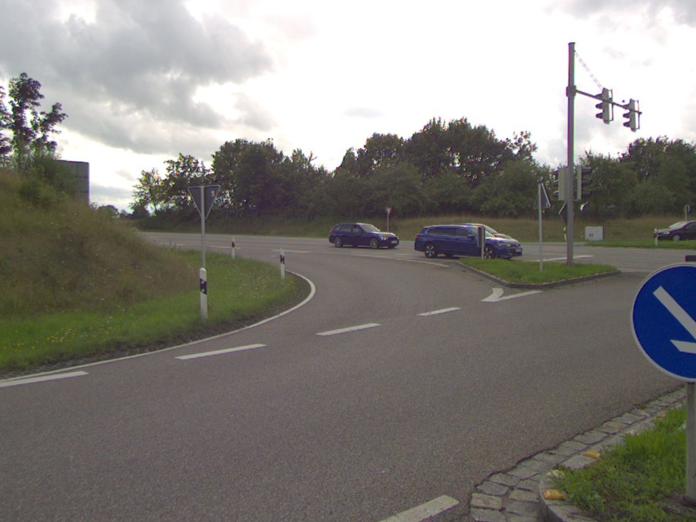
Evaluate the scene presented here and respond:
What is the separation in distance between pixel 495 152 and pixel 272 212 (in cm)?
2842

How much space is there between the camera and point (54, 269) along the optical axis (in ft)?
44.7

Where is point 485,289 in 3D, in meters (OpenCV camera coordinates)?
(3.39, 0.68, 15.83)

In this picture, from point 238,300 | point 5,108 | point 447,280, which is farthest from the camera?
point 5,108

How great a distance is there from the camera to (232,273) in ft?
68.8

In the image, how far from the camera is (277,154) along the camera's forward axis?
78.0 metres

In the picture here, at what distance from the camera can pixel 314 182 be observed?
69.0 m

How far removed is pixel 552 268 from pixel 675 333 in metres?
16.1

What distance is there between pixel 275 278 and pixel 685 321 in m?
15.2

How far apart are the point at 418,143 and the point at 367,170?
6.93 m

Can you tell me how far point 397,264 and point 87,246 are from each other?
451 inches

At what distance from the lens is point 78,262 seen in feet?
50.0

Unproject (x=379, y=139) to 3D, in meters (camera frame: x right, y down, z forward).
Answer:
(3.90, -14.70, 77.10)

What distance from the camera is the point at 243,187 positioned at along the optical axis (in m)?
71.4

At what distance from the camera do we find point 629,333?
3.69m

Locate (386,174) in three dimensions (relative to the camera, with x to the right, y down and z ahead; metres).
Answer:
(3.93, -8.73, 64.40)

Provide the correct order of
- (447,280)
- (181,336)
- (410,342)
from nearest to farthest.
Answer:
(410,342) → (181,336) → (447,280)

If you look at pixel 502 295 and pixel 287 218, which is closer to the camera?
pixel 502 295

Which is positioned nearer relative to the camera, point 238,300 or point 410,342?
point 410,342

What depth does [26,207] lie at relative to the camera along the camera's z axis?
1644 cm

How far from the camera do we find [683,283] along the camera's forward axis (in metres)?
3.45

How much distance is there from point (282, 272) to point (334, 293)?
440 centimetres

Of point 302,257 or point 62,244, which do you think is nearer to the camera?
point 62,244
